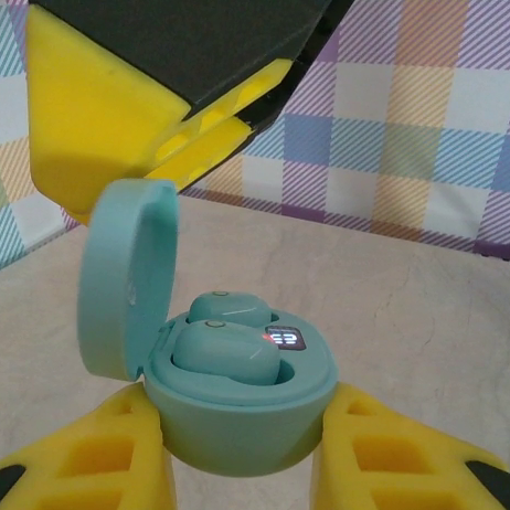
Distance between the lid seen at (127, 274) and the small display seen at (286, 337) please
(Unit: centimetres) 4.4cm
Which one is closer up, the small display or the lid? The lid
Depth of the earbud seen at (235, 351) from the viewer? (Unit: centimetres) 8.0cm
Check the length of the earbud seen at (235, 351). (Unit: centimetres) 2.0cm
From the camera, how far is the rounded teal plastic charging case? (Unit: centimetres) 7.1cm
